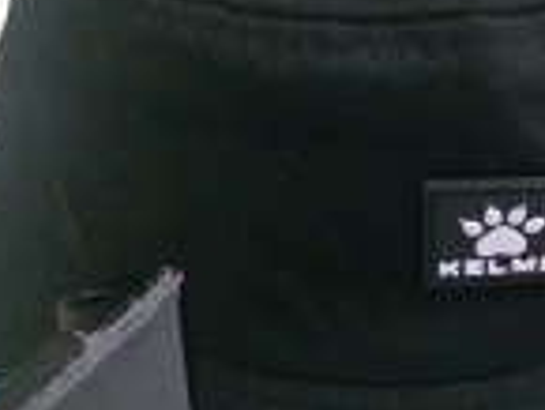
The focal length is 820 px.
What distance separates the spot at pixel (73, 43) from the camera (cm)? 16.4 cm
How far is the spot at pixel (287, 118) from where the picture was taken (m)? 0.149 m
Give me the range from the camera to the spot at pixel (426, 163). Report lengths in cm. 14.9 cm
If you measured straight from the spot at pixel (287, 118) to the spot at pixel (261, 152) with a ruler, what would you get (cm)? 0.9 cm
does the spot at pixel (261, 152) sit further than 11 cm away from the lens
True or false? true
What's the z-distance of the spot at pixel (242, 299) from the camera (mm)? 170 mm
